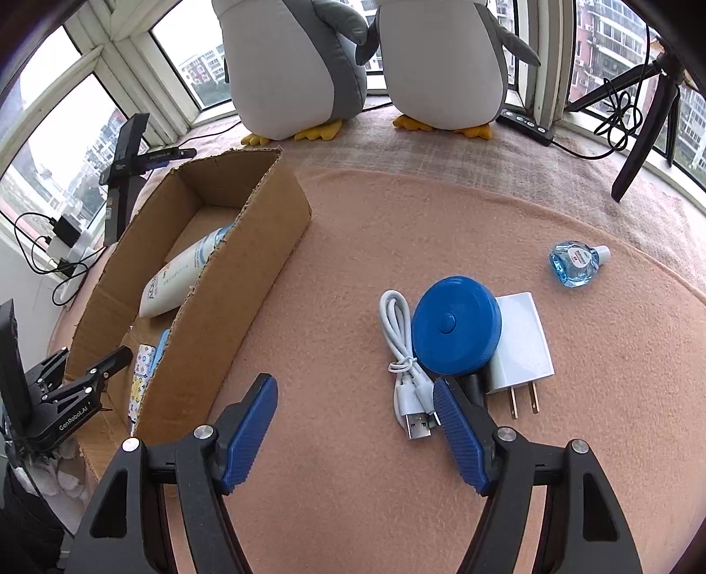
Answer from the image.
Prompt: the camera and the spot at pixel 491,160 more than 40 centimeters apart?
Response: No.

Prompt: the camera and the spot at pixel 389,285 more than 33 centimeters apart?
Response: No.

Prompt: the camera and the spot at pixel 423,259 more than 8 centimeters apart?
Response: Yes.

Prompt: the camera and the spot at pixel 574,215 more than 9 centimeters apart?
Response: Yes.

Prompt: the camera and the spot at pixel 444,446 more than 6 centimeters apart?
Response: Yes.

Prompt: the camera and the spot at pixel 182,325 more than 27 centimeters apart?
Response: No.

